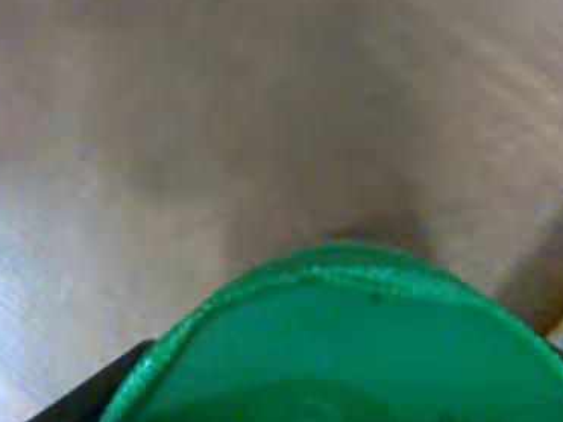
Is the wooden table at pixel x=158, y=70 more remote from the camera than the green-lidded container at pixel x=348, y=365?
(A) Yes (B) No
A
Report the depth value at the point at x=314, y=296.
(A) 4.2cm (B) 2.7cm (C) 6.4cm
C
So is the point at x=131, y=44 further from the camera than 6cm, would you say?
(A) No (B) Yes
B
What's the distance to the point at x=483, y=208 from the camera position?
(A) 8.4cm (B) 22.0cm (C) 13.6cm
C
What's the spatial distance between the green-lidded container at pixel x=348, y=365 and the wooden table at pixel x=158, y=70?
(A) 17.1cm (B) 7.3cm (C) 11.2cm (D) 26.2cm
C
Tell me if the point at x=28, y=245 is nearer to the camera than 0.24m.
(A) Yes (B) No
A
